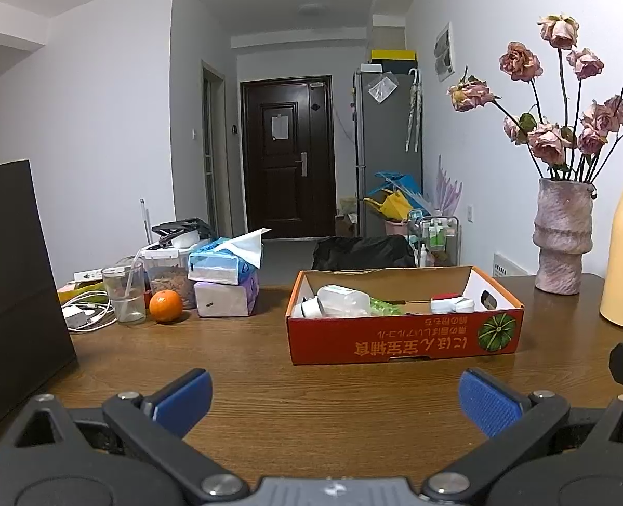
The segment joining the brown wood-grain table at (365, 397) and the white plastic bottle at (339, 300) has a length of nineteen centimetres.
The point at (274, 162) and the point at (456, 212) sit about three hundred nine centimetres from each other.
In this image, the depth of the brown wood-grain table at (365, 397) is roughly forty-three centimetres.
